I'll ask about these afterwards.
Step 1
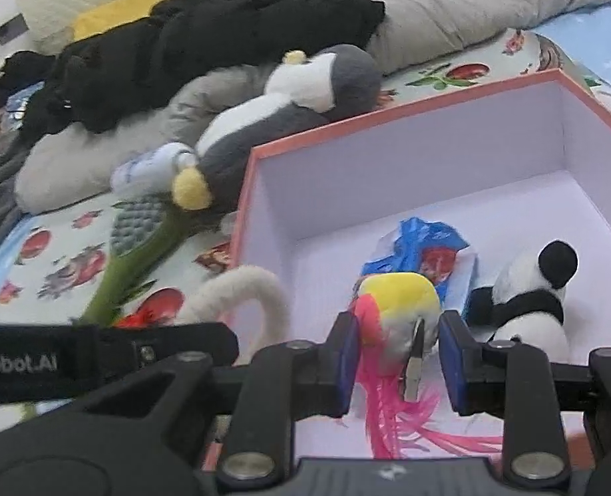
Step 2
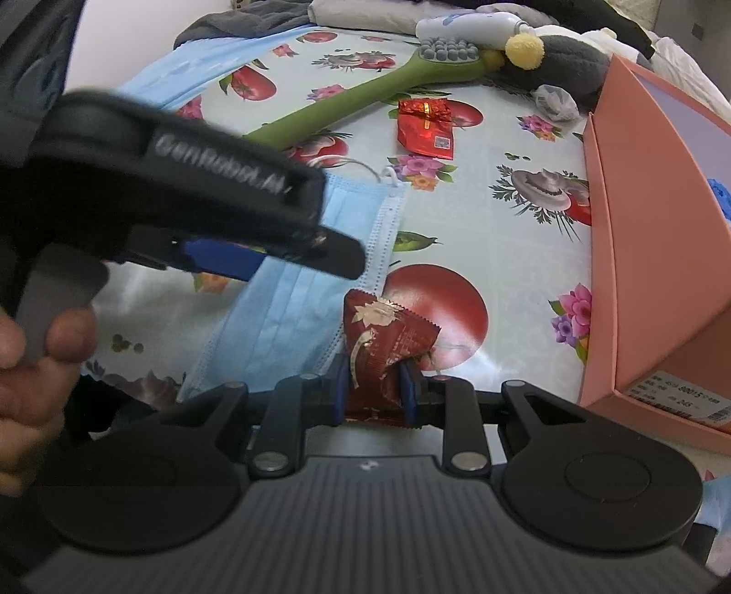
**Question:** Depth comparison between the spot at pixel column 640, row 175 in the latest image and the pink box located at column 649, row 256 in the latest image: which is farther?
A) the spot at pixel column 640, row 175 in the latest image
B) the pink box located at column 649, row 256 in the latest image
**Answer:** A) the spot at pixel column 640, row 175 in the latest image

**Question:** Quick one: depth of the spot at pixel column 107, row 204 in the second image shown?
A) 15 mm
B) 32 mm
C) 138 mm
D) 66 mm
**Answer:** D) 66 mm

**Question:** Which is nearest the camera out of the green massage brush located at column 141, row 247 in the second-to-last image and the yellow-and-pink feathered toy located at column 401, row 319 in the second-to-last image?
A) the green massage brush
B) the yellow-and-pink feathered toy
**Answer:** B) the yellow-and-pink feathered toy

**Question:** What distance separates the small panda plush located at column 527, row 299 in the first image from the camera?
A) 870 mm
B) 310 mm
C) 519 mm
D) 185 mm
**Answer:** B) 310 mm

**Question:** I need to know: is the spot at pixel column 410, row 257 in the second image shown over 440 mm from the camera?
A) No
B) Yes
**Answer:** A) No

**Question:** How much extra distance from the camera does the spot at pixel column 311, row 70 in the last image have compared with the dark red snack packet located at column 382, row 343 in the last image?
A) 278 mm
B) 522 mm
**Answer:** A) 278 mm

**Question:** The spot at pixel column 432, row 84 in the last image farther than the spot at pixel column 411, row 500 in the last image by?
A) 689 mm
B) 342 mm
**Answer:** B) 342 mm

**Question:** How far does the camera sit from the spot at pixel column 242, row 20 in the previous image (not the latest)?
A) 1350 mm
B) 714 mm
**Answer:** B) 714 mm

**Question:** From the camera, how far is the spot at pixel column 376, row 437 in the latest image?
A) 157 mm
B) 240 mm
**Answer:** A) 157 mm

